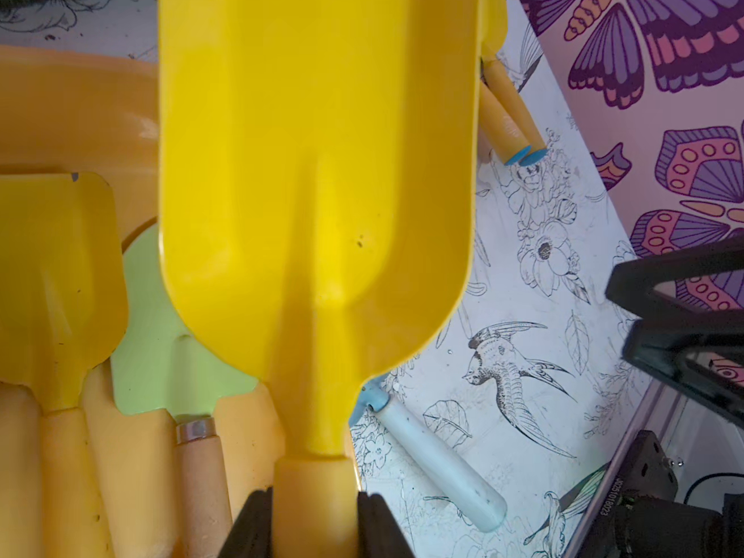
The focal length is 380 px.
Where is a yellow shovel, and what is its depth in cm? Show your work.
Pixel: (318, 83)
Edge pixels: (173, 303), (457, 303)
Apparent span = 457 − 173 = 284 px
Physical span ≈ 6.2 cm
Depth = focal length × physical span ÷ apparent span = 380 × 6.2 ÷ 284 = 8.3 cm
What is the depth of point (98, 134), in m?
0.175
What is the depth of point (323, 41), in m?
0.089
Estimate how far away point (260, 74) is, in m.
0.088
